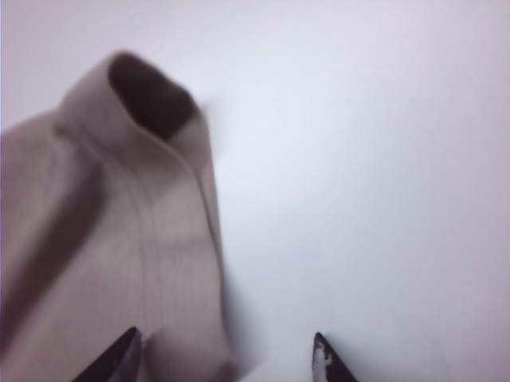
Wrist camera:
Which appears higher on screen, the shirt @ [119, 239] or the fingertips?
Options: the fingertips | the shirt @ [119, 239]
the shirt @ [119, 239]
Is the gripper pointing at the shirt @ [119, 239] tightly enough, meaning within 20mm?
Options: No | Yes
No
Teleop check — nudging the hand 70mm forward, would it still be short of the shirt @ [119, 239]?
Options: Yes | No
No
